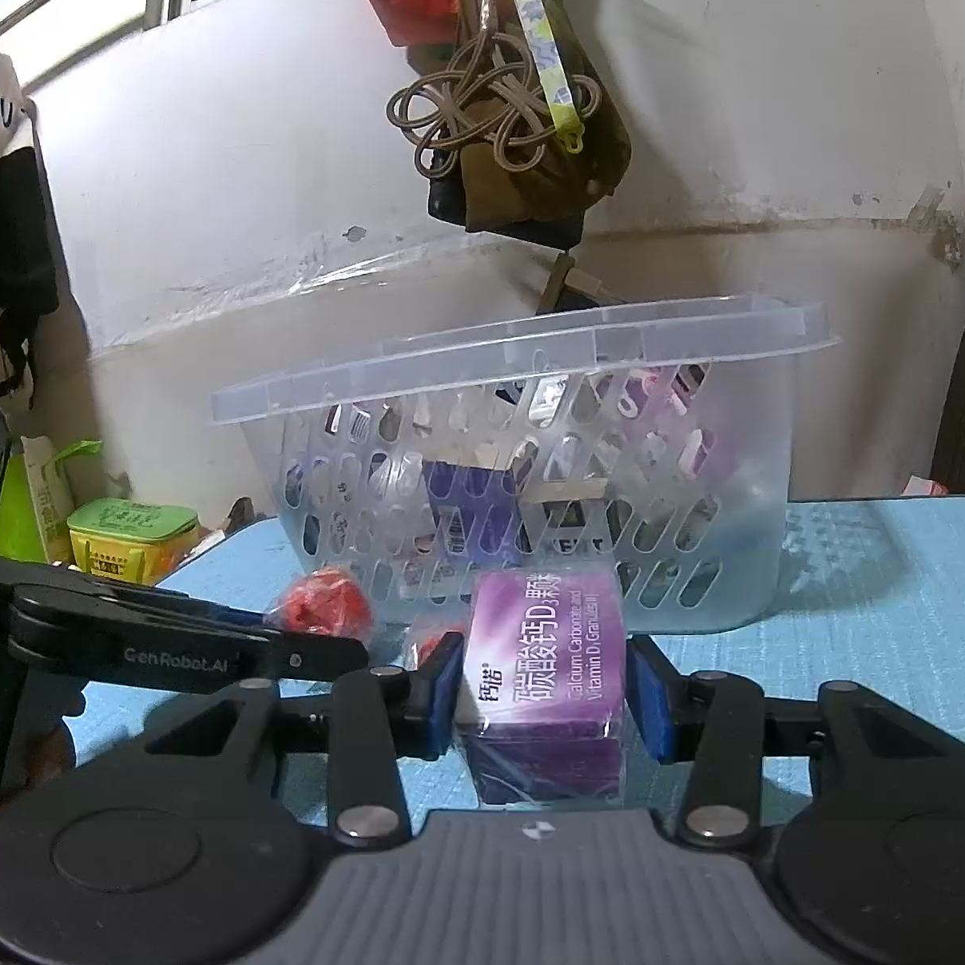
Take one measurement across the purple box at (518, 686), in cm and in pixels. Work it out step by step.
Real size ~ 3.4 cm
Edges: (462, 686), (623, 686)
Size in the image = 623 - 462 = 161 px
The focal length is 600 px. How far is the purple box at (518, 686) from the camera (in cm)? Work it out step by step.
Depth = focal length * real size / size in the image = 600 * 3.4 / 161 = 12.7 cm
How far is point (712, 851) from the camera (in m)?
0.052
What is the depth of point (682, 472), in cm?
21.6
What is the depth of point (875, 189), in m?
0.888
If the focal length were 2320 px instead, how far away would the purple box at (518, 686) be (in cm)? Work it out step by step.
Depth = focal length * real size / size in the image = 2320 * 3.4 / 161 = 49.0 cm
